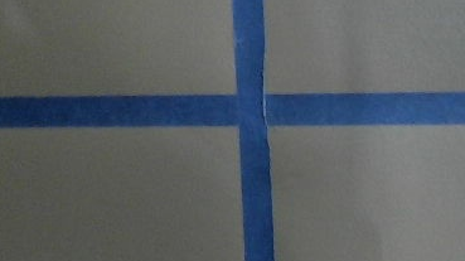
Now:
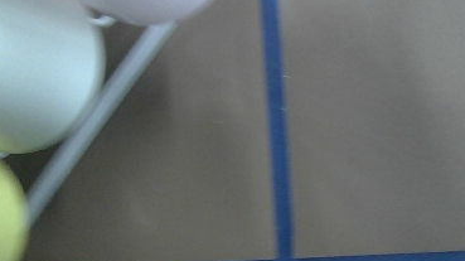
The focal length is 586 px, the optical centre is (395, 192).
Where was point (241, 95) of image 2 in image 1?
out of view
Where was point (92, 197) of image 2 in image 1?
out of view
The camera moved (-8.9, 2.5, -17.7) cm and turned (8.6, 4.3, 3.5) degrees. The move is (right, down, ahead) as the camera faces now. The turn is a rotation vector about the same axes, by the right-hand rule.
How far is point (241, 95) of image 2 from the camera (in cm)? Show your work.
In image 1: out of view, so can't triangulate
Estimated depth ≈ 35.2 cm
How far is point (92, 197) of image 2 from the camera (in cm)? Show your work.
In image 1: out of view, so can't triangulate
Estimated depth ≈ 35.0 cm
